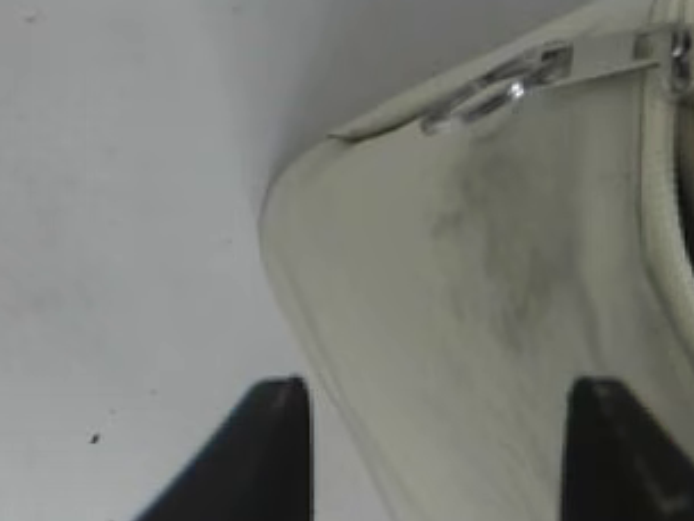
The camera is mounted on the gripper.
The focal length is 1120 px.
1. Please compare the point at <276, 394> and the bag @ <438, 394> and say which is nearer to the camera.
Pretty sure it's the point at <276, 394>.
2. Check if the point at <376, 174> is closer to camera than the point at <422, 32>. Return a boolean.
True
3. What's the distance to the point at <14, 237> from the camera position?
About 25.1 centimetres.
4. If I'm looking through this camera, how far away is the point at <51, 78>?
About 26.0 centimetres from the camera.
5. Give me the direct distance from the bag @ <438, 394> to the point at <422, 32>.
Just about 12.4 centimetres.
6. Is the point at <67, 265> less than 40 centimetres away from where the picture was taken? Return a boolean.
True
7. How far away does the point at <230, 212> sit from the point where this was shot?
It's roughly 27.8 centimetres from the lens.
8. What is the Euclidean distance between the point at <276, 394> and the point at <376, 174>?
I'd say 12.1 centimetres.
